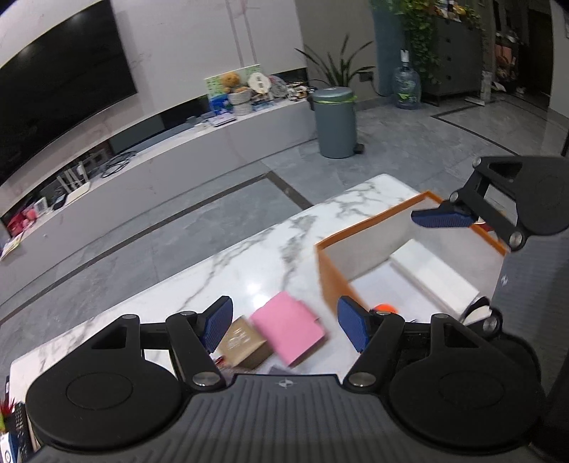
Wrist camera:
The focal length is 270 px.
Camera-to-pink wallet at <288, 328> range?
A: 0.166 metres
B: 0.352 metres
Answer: B
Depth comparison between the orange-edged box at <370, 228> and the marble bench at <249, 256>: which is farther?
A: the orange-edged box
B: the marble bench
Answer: B
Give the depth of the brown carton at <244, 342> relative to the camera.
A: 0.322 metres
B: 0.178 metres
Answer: A
